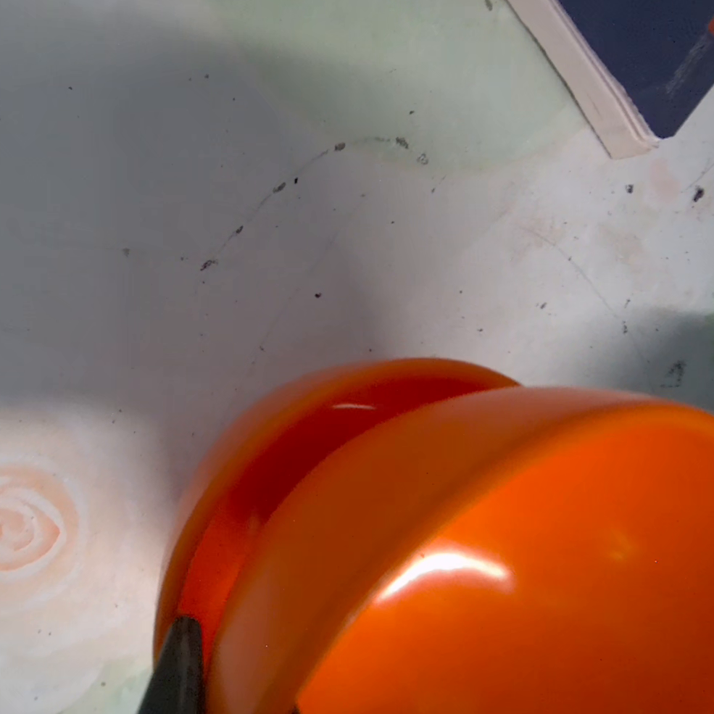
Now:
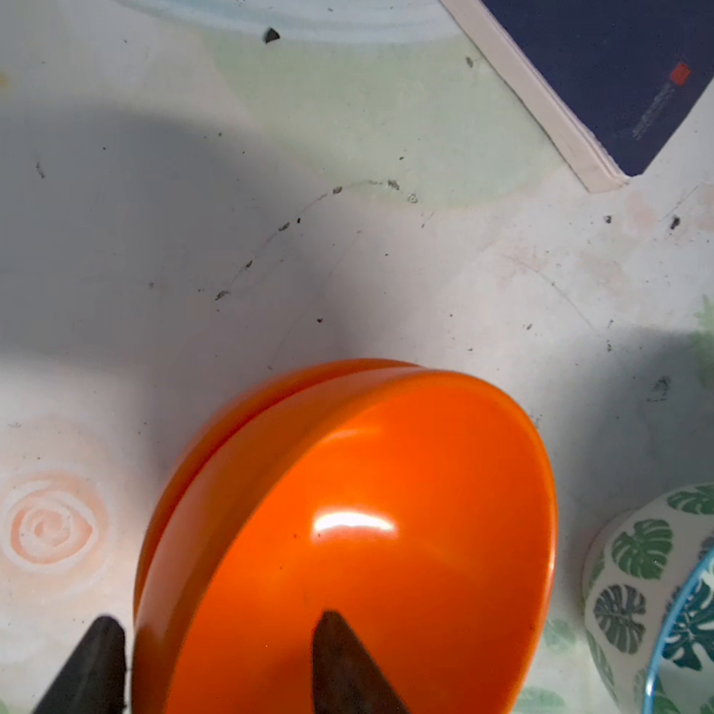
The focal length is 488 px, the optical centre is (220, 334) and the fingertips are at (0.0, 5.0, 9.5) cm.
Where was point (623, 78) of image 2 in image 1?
[657, 28]
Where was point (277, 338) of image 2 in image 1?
[269, 316]
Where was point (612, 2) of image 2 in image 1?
out of view
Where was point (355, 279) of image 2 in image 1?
[358, 249]
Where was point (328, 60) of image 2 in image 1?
out of view
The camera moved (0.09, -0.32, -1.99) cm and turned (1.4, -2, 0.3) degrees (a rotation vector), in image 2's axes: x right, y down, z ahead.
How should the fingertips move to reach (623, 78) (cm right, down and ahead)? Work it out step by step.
Same point in image 1: (657, 28)
Lens distortion: small
Corrected for the turn = (657, 28) rotated by (-1.4, 2, -0.3) degrees = (680, 32)
Shift in x = 680 − 623 = 57 px
Pixels from centre = 680 − 220 = 460 px
Depth = (focal length × move right − pixels from centre × move ahead) / shift = (488 × 0.09 − 460 × (-1.99)) / 57 = (43.92 − (-915.4)) / 57 = 959.32 / 57 = 16.8 cm
Right of the camera ≈ 13.9 cm
Down from the camera ≈ -8.3 cm
From the fingertips = (right, down, depth) − fingertips = (13.9, -8.3, 16.8) − (0.0, 5.0, 9.5) = (13.9, -13.3, 7.3) cm
Between the fingers? no
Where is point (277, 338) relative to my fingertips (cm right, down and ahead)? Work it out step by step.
Same point in image 1: (269, 316)
Lens distortion: small, but non-square pixels can throw off triangulation
Depth ≈ 16.9 cm
Right of the camera = (x − centre x) × depth / focal length = (277 − 220) × 16.9 / 488 = 2.0 cm
Down from the camera = (y − centre y) × depth / focal length = (338 − 334) × 16.9 / 488 = 0.1 cm
From the fingertips = (right, down, depth) − fingertips = (2.0, 0.1, 16.9) − (0.0, 5.0, 9.5) = (2.0, -4.9, 7.4) cm
Between the fingers? no
